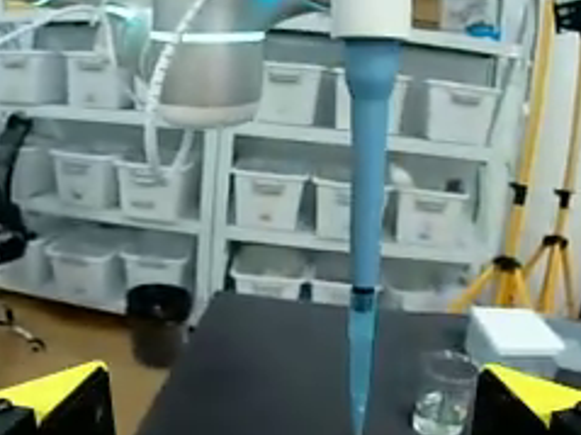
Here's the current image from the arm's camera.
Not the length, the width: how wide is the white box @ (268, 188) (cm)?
About 25.4 cm.
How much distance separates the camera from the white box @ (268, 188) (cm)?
About 197.3 cm.
